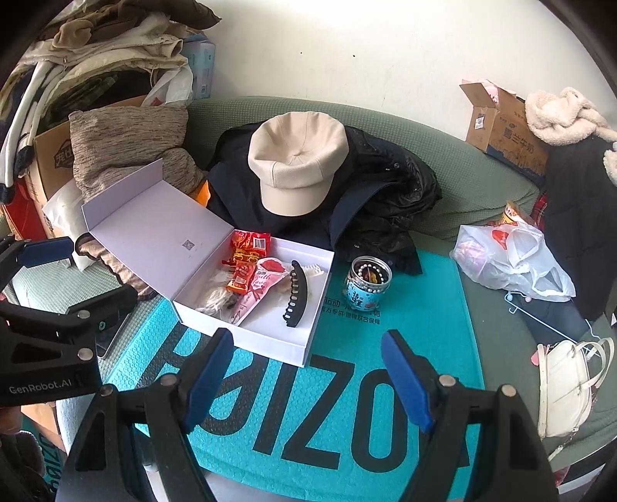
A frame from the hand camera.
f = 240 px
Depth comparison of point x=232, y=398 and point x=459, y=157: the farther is point x=459, y=157.
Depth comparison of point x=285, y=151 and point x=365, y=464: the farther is point x=285, y=151.
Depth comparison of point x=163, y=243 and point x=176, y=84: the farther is point x=176, y=84.
